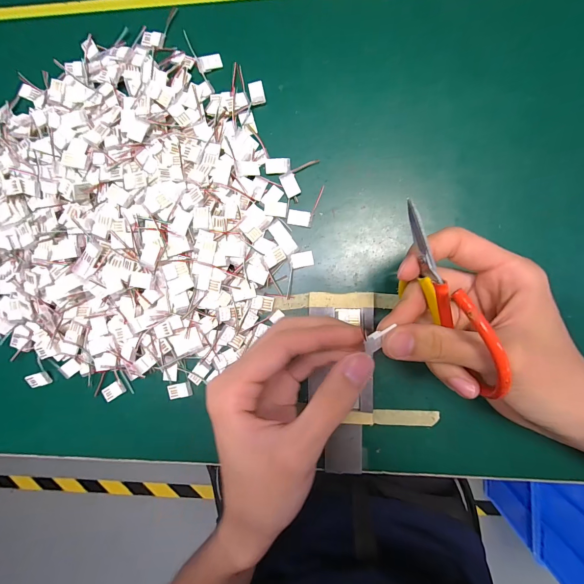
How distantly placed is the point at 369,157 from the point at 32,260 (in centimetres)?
28.1

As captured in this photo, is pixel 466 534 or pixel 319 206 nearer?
pixel 319 206

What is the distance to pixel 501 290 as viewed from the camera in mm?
176

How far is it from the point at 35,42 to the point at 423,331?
44.6 centimetres

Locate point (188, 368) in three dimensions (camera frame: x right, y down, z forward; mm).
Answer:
(-85, 63, 259)

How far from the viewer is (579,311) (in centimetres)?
24.0

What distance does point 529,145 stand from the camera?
9.46 inches

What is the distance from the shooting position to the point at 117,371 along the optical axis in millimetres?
260

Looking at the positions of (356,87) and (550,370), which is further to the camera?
(356,87)

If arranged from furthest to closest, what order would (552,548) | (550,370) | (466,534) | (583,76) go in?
(552,548), (466,534), (583,76), (550,370)

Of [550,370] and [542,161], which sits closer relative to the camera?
[550,370]

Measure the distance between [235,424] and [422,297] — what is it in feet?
0.409

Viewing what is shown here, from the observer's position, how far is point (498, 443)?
0.757 ft

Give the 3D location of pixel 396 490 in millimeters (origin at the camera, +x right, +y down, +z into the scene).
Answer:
(129, 245, 385)

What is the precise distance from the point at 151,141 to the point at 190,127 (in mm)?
33

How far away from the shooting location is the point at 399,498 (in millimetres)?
380

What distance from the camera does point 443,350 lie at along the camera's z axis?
0.534 ft

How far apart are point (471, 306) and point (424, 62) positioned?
8.36 inches

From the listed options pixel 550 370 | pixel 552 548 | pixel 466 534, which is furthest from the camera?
pixel 552 548

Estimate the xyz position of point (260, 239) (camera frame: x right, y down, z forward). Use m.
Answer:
(-0.025, -0.042, 0.251)

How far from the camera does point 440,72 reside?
244 mm

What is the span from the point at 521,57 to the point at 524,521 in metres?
0.982

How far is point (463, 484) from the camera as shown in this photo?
43.1 cm
